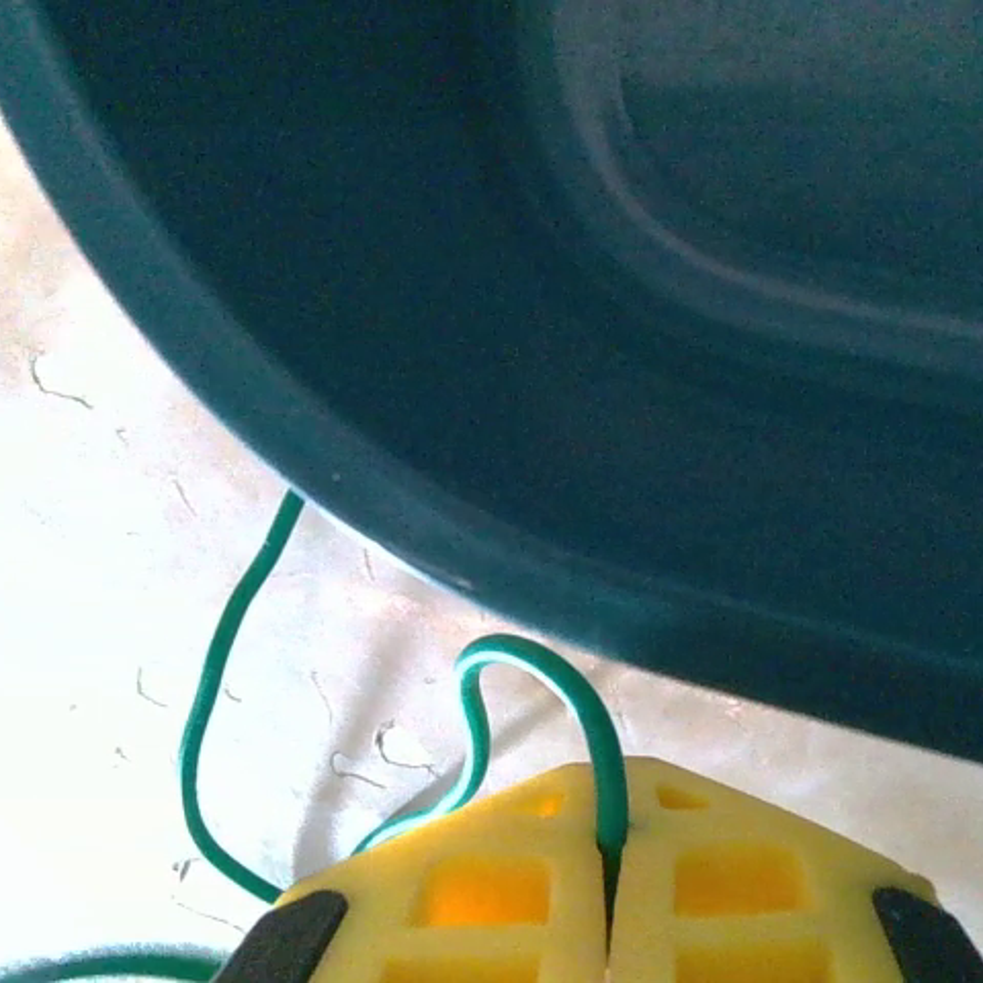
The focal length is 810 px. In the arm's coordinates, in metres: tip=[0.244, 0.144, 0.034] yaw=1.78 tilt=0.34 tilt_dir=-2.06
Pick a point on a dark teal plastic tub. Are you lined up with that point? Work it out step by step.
Dark teal plastic tub: at (801, 390)
Where the gripper would land: (645, 700)
Error right in the image: about 0.020 m
Error up in the image: about 0.046 m
Image right, in the arm's axes = (cos(yaw), sin(yaw)) = (cos(1.78), sin(1.78)) = (-0.208, 0.978)
Image up, in the arm's axes = (-sin(yaw), cos(yaw)) = (-0.978, -0.208)
Move = error right * image right + error up * image up = 0.020 * (-0.208, 0.978) + 0.046 * (-0.978, -0.208) = (-0.049, 0.010) m
New position = tip + move = (0.244, 0.144) + (-0.049, 0.010) = (0.195, 0.154) m
Length of the move = sqrt((-0.049)^2 + 0.010^2) = 0.050 m
Lined up (within 0.02 m)? 0.050 >= 0.02, so no
